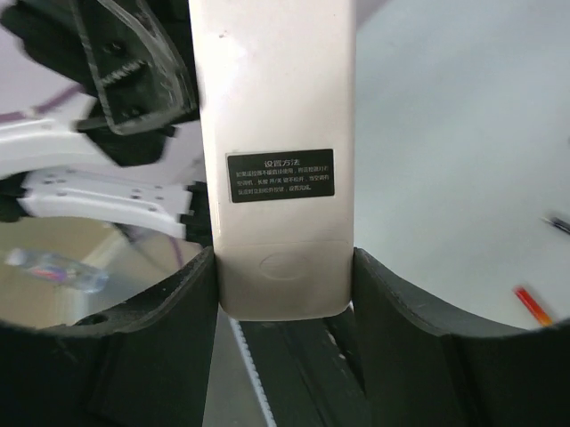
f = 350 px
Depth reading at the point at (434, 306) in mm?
About 84 mm.
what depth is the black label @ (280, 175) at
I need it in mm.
About 124 mm.
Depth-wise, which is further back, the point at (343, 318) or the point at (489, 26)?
The point at (489, 26).
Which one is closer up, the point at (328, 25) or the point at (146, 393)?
The point at (146, 393).
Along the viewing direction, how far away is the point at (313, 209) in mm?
About 127 mm.
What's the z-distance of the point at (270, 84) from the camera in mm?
About 116 mm.
